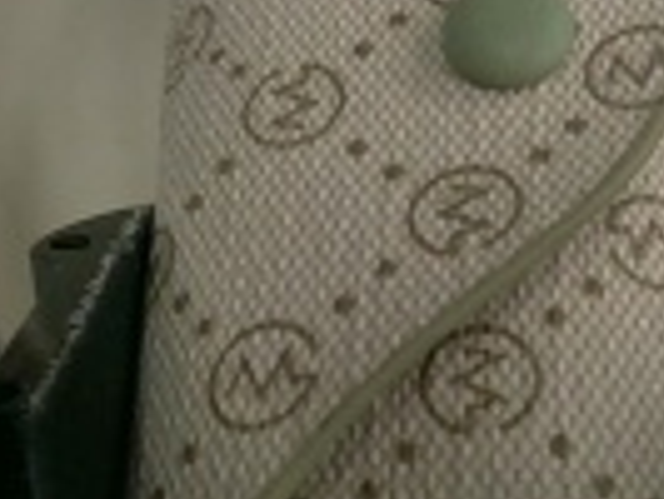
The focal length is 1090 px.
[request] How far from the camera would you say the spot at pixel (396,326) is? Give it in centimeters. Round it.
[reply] 9
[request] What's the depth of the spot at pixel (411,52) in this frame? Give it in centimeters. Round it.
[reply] 10
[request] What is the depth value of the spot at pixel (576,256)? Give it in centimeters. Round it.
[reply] 9
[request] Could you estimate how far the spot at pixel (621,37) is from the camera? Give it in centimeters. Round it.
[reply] 9
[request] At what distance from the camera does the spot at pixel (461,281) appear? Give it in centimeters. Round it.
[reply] 9
